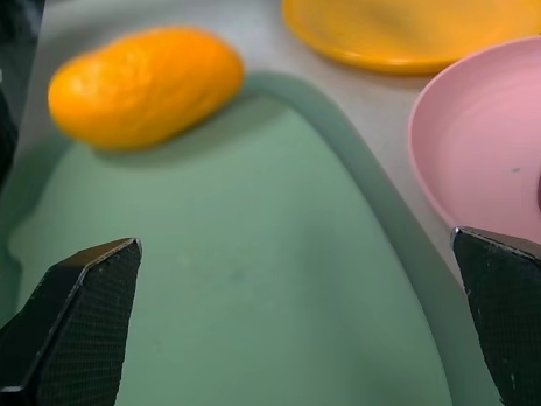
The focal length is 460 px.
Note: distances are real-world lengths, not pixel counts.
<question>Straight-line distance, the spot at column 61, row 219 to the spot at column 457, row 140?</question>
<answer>around 21.2 centimetres</answer>
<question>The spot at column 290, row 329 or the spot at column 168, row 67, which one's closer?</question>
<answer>the spot at column 290, row 329</answer>
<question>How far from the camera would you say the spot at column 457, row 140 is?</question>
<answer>around 24.3 centimetres</answer>
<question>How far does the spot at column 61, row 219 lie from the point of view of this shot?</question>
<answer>around 23.8 centimetres</answer>
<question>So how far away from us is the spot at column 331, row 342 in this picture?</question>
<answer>around 17.6 centimetres</answer>
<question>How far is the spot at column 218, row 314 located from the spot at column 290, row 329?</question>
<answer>around 3.2 centimetres</answer>
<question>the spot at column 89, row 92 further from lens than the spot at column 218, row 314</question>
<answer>yes</answer>
